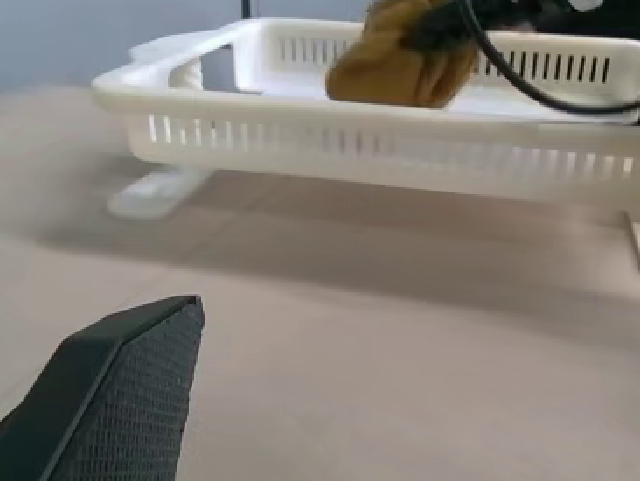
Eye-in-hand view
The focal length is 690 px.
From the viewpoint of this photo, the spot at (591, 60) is 49.8 cm away.
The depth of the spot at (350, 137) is 36.3 cm.
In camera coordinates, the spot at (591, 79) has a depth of 50.4 cm.
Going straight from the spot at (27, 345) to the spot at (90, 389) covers 29.7 cm.
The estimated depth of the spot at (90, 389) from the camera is 6.9 cm.
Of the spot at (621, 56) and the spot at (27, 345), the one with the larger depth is the spot at (621, 56).
